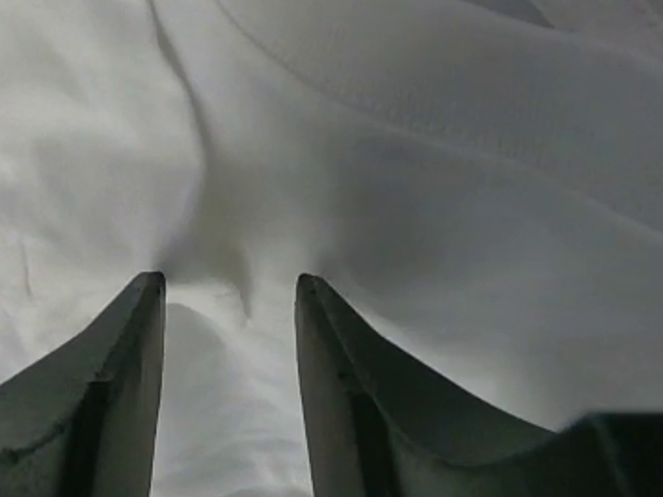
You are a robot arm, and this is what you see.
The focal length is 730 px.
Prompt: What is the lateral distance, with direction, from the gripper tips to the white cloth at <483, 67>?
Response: Right by 1.4 inches.

